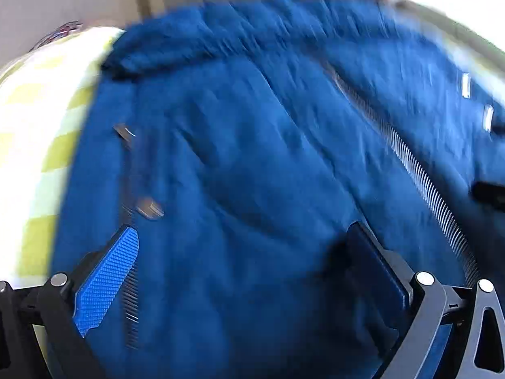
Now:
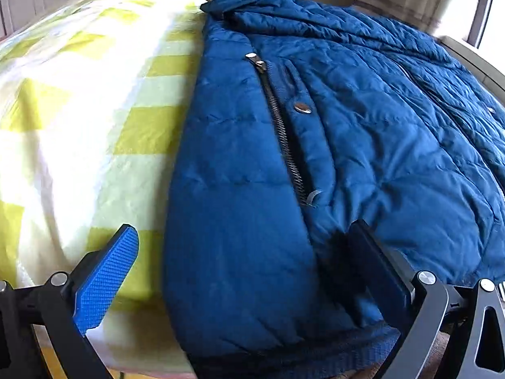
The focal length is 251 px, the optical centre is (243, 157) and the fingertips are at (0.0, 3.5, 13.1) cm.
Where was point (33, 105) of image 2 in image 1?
out of view
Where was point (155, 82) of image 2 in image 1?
[48, 180]
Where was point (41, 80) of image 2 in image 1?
out of view
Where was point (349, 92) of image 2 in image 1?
[216, 159]
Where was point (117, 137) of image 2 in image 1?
[20, 256]
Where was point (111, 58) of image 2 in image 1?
[13, 159]
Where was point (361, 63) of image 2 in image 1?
[260, 88]
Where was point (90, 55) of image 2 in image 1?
out of view
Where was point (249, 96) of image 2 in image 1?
[103, 198]
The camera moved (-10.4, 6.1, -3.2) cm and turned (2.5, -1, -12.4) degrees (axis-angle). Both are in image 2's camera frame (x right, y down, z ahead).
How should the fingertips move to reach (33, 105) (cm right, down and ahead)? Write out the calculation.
In image 1: out of view, so can't triangulate
Depth by eye: about 14.6 cm
Right of the camera: about -16.9 cm
Down from the camera: about -4.1 cm
Offset = (right, down, depth) - fingertips = (-16.9, -4.1, 14.6) - (0.0, 3.5, 13.1) = (-16.9, -7.6, 1.5) cm
Between the fingers? no
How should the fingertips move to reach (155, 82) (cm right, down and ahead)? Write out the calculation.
In image 1: (48, 180)
Lens distortion: too large to triangulate
Depth by eye: about 22.5 cm
Right of the camera: about -8.6 cm
Down from the camera: about -7.2 cm
Offset = (right, down, depth) - fingertips = (-8.6, -7.2, 22.5) - (0.0, 3.5, 13.1) = (-8.6, -10.7, 9.4) cm
Between the fingers? no
